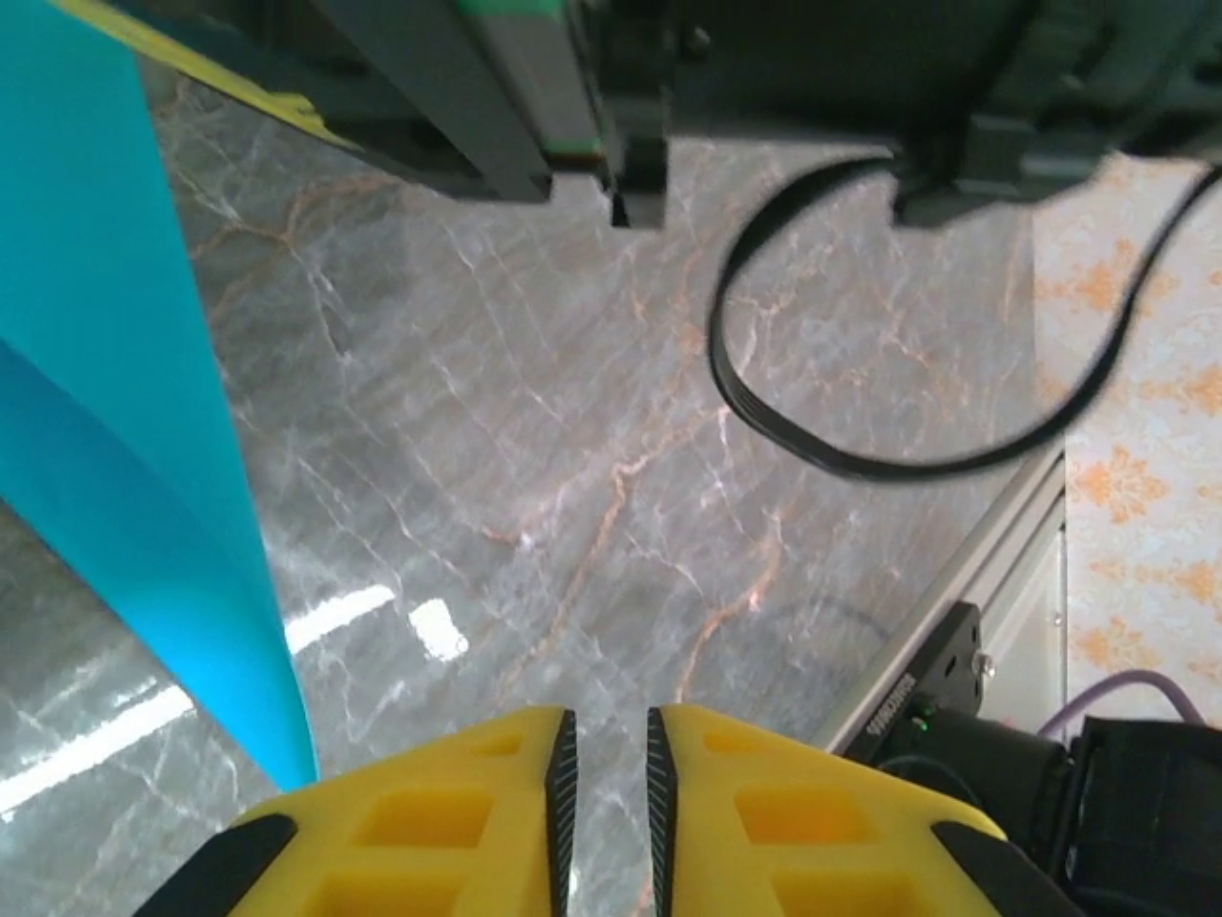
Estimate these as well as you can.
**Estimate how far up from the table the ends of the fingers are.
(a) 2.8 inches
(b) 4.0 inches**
(a) 2.8 inches

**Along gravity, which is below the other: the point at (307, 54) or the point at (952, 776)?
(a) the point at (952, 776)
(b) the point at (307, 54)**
(a) the point at (952, 776)

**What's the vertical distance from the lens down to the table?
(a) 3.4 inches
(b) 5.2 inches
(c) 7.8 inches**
(b) 5.2 inches

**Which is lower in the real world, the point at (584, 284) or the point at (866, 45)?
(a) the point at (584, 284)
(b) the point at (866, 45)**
(a) the point at (584, 284)

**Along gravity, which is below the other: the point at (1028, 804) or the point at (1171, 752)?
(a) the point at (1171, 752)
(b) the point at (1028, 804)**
(b) the point at (1028, 804)

